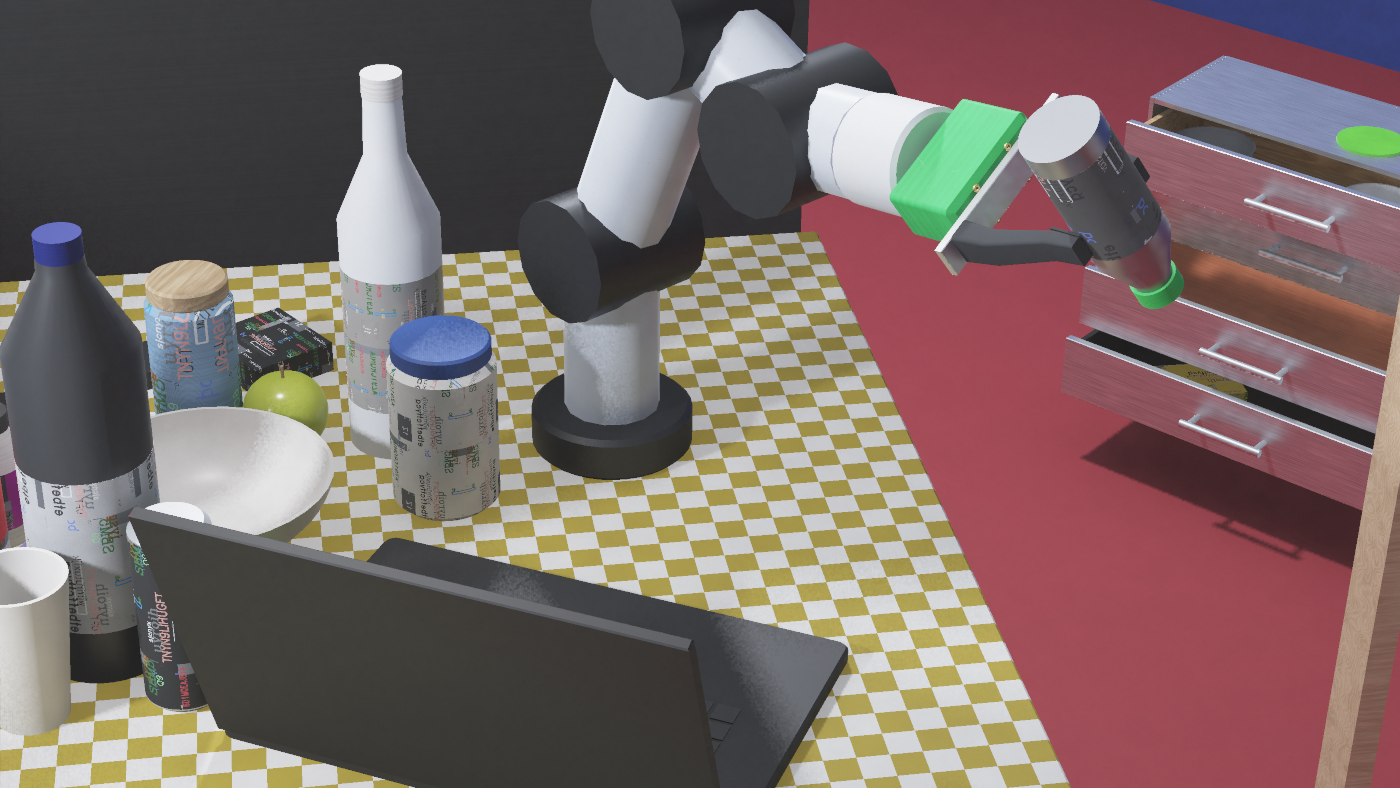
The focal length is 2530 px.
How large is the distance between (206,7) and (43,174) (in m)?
0.215

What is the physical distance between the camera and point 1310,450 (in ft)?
10.915

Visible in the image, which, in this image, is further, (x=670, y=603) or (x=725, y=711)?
(x=670, y=603)

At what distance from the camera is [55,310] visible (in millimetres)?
1557

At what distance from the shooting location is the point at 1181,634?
3.246 meters

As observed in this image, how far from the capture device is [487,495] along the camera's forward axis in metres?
1.852

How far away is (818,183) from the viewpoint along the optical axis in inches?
64.87

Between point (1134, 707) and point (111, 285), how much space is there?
1.486m

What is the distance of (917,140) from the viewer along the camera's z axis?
158.1 centimetres

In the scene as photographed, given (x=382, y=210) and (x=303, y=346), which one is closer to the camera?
(x=382, y=210)

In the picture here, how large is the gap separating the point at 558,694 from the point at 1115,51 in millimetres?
3697

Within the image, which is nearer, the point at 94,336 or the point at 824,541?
the point at 94,336

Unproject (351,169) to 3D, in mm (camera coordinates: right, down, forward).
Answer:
(-316, -203, 2291)

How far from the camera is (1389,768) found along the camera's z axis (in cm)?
301.5

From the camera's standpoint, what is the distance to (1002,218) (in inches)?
168.68

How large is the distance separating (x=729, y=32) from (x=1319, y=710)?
1.740 metres

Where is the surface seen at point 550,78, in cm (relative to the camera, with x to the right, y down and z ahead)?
(-13.5, -28.4, 227.8)
